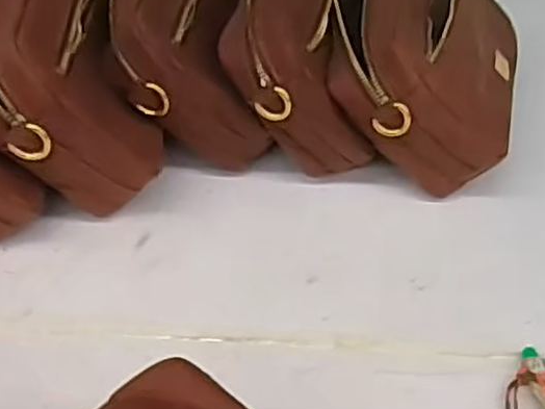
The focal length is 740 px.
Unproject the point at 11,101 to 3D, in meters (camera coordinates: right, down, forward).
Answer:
(-0.143, -0.055, 0.435)

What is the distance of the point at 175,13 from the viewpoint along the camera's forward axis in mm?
504

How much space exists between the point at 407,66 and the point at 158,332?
21.9 cm

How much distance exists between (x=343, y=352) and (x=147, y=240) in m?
0.15

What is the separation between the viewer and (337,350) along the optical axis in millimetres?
422

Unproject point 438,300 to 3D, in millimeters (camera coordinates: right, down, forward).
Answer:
(102, 59, 446)

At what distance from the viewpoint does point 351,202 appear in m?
0.51

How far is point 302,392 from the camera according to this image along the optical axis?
15.75 inches

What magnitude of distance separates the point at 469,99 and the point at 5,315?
1.042 feet

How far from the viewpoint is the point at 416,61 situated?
465 mm

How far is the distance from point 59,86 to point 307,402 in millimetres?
227

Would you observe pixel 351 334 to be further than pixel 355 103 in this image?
No

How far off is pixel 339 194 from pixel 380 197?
0.03 meters

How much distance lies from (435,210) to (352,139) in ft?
0.25

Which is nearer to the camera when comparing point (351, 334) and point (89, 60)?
point (351, 334)

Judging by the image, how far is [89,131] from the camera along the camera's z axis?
1.493ft

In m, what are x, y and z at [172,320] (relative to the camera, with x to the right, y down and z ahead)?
(-0.058, 0.069, 0.440)

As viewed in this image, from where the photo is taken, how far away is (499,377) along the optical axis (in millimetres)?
402

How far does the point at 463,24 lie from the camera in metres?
0.52

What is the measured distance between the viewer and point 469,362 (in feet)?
1.35
